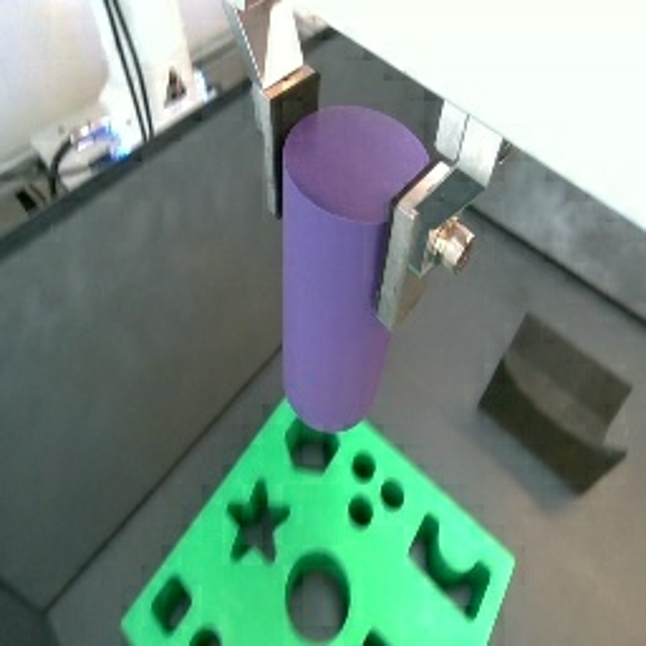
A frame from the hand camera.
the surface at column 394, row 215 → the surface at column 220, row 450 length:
357 mm.
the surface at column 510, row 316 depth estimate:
514 mm.
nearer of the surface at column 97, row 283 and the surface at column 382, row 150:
The surface at column 382, row 150.
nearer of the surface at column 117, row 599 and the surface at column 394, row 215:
The surface at column 394, row 215.
